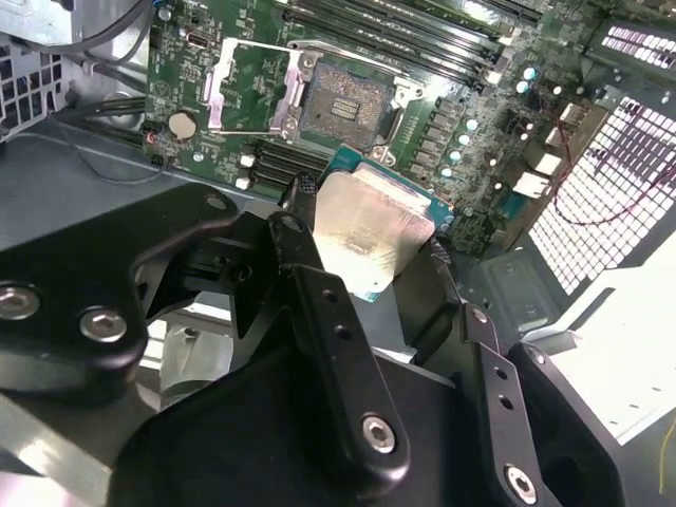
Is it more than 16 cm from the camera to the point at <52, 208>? Yes
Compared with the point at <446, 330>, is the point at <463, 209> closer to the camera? No
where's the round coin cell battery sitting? On the green circuit board.
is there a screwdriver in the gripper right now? No, not a screwdriver.
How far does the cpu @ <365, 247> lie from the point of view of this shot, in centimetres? 14.9
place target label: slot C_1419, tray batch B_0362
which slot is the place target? The place target is slot C_1419.
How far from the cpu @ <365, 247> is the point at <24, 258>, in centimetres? 10.4
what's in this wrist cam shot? A black robotic gripper holds a CPU with a metal lid above a green motherboard inside an open computer chassis.
